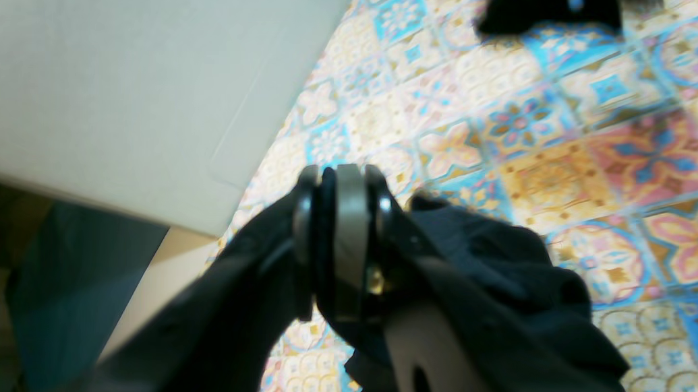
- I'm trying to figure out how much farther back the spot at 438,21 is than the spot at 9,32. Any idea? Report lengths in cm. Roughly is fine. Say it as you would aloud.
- nineteen centimetres
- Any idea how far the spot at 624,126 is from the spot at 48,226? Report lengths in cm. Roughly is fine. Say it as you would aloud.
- one hundred forty-three centimetres
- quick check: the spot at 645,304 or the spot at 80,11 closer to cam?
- the spot at 645,304
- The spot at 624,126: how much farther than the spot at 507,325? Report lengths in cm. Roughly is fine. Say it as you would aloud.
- thirty-three centimetres
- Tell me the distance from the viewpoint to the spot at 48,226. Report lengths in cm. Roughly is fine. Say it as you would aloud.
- one hundred eleven centimetres
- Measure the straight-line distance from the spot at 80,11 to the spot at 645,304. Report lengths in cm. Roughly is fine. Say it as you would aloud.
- sixty-five centimetres
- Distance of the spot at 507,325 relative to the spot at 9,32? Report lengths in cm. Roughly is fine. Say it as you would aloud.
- fifty-two centimetres
